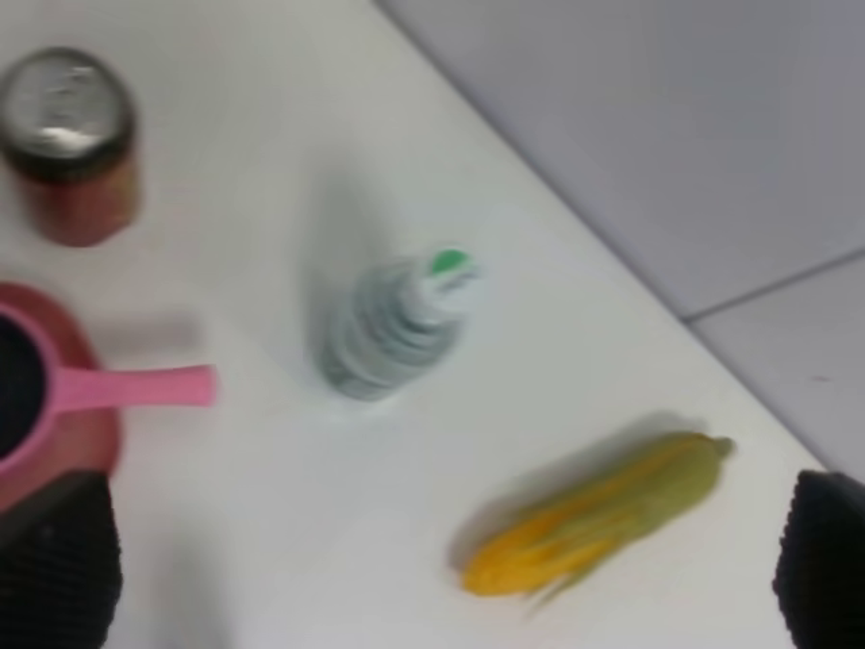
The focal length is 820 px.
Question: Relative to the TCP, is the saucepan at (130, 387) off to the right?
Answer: No.

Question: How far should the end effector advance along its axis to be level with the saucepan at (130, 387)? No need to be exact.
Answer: Around 0.23 metres to go.

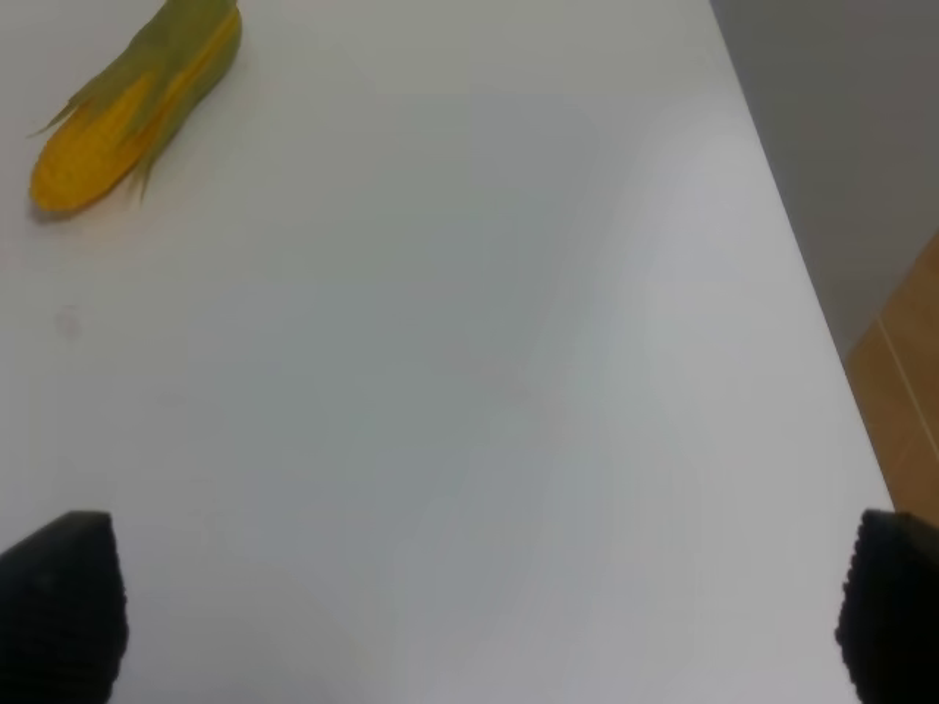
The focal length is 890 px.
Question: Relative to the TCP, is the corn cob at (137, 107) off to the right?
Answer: No.

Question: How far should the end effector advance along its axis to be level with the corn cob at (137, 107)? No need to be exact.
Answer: Around 0.40 metres to go.

